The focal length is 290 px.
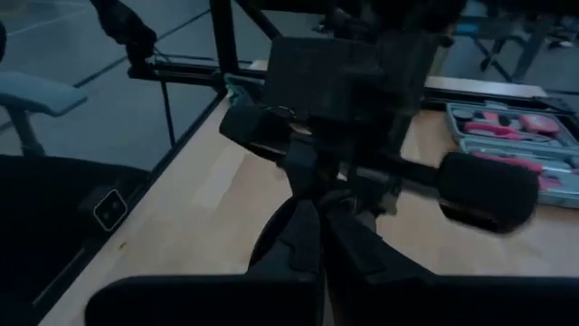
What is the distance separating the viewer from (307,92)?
0.134m

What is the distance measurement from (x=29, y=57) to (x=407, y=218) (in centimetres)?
387.0

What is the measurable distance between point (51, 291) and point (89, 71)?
2994mm

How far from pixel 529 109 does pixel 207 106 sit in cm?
69.7

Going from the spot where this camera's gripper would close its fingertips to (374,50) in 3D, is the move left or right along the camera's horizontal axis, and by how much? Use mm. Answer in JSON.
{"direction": "right", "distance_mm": 24}

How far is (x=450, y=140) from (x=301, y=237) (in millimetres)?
573

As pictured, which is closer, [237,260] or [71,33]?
[237,260]

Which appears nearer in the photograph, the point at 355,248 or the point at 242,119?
the point at 355,248

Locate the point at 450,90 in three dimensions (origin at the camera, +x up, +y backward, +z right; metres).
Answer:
(0.175, -0.685, 0.371)

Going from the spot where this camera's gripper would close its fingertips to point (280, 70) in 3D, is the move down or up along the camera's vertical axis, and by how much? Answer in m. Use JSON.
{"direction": "up", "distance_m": 0.064}

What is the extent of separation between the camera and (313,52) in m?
0.132

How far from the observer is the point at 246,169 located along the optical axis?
19.59 inches

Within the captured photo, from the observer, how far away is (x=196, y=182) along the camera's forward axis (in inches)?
18.64

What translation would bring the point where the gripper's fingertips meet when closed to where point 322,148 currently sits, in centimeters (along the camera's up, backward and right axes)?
(2.8, -6.6, 0.7)

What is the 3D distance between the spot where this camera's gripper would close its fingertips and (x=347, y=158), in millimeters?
68

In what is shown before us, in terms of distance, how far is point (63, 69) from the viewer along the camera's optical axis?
267.6cm

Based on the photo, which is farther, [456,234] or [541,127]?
[541,127]

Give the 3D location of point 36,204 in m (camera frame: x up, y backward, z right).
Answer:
(-0.079, -0.585, -0.512)

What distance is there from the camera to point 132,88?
7.941ft

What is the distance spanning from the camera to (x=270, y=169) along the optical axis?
0.498 m

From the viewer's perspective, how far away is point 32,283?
365 millimetres

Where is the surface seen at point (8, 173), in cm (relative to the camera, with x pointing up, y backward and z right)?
(-1.9, -65.4, -63.5)

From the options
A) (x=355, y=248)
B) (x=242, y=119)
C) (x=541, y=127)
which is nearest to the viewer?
(x=355, y=248)

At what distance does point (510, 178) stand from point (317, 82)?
0.096 meters

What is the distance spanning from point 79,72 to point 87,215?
296.0 centimetres

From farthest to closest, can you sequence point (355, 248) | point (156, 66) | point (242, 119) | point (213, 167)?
point (156, 66) → point (213, 167) → point (242, 119) → point (355, 248)

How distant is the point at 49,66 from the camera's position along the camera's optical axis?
2.721 meters
